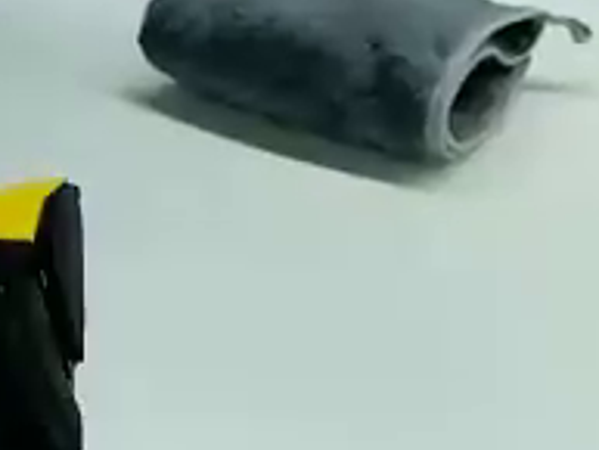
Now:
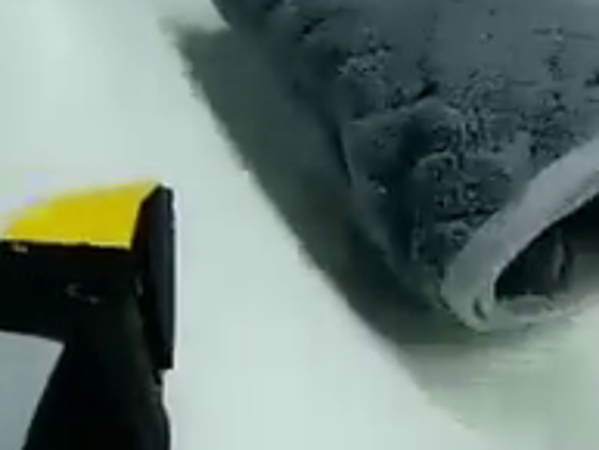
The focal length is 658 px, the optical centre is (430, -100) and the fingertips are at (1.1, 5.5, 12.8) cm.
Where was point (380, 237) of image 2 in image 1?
[374, 125]
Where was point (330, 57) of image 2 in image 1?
[310, 52]
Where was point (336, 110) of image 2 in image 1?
[323, 81]
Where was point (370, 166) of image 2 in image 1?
[360, 96]
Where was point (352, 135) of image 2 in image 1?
[341, 90]
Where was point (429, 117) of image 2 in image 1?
[386, 53]
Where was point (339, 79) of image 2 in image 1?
[322, 60]
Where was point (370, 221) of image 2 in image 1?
[367, 119]
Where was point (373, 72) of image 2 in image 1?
[341, 51]
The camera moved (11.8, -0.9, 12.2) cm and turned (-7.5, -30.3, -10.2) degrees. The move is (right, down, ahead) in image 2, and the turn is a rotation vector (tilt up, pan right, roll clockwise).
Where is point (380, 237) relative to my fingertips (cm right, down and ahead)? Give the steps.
In image 1: (374, 125)
Lens distortion: large, but it mostly cancels out here
Corrected for the turn = (374, 125) rotated by (7.5, 30.3, 10.2) degrees = (701, 64)
Parallax in x = 701 - 380 = 321 px
Pixels from centre = 701 - 430 = 271 px
Depth = (focal length * move right - pixels from centre * move ahead) / parallax = (658 * 11.8 - 271 * 12.2) / 321 = (7764.4 - 3306.2) / 321 = 4458.2 / 321 = 13.9 cm
Right of the camera: about -1.2 cm
Down from the camera: about 7.9 cm
From the fingertips = (right, down, depth) - fingertips = (-1.2, 7.9, 13.9) - (1.1, 5.5, 12.8) = (-2.3, 2.4, 1.1) cm
Between the fingers? no
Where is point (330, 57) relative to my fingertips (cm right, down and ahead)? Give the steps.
In image 1: (310, 52)
Lens distortion: small
Corrected for the turn = (310, 52) rotated by (7.5, 30.3, 10.2) degrees = (648, -26)
Parallax in x = 648 - 330 = 318 px
Pixels from centre = 648 - 430 = 218 px
Depth = (focal length * move right - pixels from centre * move ahead) / parallax = (658 * 11.8 - 218 * 12.2) / 318 = (7764.4 - 2659.6) / 318 = 5104.8 / 318 = 16.1 cm
Right of the camera = (x - centre x) * depth / focal length = (330 - 430) * 16.1 / 658 = -2.4 cm
Down from the camera = (y - centre y) * depth / focal length = (57 - (-100)) * 16.1 / 658 = 3.8 cm
From the fingertips = (right, down, depth) - fingertips = (-2.4, 3.8, 16.1) - (1.1, 5.5, 12.8) = (-3.5, -1.7, 3.3) cm
Between the fingers? no
